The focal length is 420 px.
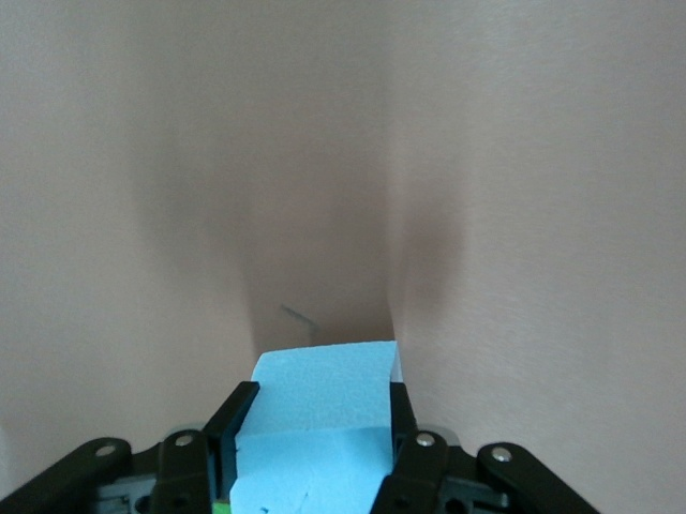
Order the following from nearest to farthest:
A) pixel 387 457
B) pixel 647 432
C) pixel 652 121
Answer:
pixel 387 457, pixel 652 121, pixel 647 432

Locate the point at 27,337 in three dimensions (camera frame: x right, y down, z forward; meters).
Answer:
(-0.169, 0.040, 0.218)

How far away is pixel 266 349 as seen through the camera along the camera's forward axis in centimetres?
19.8

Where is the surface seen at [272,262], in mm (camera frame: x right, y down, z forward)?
(-34, 1, 190)

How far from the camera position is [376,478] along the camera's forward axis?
0.125 metres

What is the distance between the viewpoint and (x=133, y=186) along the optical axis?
0.193 meters

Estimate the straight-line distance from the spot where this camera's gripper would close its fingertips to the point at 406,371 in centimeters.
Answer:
4.7

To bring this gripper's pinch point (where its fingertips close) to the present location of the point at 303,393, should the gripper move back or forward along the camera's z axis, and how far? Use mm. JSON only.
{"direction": "back", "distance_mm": 21}

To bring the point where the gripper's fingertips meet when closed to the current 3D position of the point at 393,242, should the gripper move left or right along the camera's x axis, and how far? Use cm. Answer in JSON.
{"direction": "right", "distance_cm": 3.1}

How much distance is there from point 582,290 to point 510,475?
0.333ft

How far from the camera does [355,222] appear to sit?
181 mm

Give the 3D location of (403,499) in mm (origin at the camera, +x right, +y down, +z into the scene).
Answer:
(12, 49, 85)

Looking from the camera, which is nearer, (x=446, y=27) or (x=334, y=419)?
(x=334, y=419)

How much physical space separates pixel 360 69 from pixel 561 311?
13.1 cm

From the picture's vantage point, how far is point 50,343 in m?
0.217

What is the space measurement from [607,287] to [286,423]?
0.453 ft

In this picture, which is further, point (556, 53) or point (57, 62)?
point (57, 62)

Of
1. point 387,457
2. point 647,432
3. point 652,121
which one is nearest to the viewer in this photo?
point 387,457

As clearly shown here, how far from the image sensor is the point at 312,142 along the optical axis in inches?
6.98

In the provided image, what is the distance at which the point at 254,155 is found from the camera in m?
0.182

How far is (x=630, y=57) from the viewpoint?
0.502 ft

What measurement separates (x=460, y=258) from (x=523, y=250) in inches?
1.02

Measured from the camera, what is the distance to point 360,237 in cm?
18.1

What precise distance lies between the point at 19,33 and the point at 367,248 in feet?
0.608

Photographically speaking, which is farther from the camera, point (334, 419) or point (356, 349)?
point (356, 349)

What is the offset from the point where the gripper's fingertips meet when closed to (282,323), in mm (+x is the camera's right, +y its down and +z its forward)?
(-20, -33, 30)

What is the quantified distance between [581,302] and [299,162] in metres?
0.133
